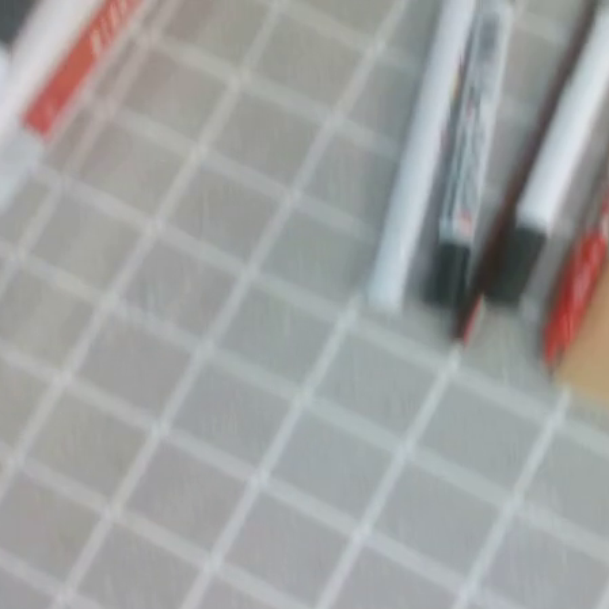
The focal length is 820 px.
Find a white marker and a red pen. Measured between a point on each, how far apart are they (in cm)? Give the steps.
White marker: pixel (425, 143), depth ≈ 34.1 cm
Red pen: pixel (582, 271), depth ≈ 32.9 cm
Gap across the image ≈ 8.3 cm
Depth gap = 34.1 - 32.9 = 1.2 cm
Distance = √(gap across the image² + depth gap²) = √(8.3² + 1.2²) = 8.4 cm
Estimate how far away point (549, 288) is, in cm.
33.8
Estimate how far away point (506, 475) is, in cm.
32.8
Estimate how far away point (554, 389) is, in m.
0.331
